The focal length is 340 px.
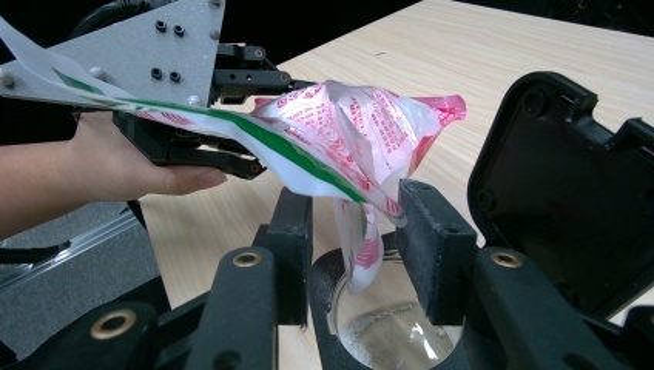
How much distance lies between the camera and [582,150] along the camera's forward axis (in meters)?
0.103

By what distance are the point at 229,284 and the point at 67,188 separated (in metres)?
0.238

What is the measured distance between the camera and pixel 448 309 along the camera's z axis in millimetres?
79

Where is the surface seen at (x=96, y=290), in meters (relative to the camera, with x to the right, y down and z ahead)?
(-0.737, 0.337, 1.067)

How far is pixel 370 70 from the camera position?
467mm

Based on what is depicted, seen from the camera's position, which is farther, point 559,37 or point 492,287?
point 559,37

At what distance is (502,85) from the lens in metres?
0.384

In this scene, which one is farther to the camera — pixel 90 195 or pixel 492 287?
pixel 90 195

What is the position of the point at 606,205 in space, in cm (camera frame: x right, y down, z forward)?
(8.2, 0.6, 9.7)

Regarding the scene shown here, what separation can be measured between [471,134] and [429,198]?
276 millimetres

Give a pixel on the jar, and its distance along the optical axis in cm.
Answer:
(394, 324), 21.6 cm

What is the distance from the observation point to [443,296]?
7.8 cm

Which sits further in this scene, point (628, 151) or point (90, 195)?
point (90, 195)

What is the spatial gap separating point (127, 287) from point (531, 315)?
123.5 cm

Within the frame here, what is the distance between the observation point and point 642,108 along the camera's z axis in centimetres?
31.8

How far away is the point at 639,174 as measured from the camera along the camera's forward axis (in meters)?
0.087

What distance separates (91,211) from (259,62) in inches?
57.20

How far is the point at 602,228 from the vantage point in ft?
0.327
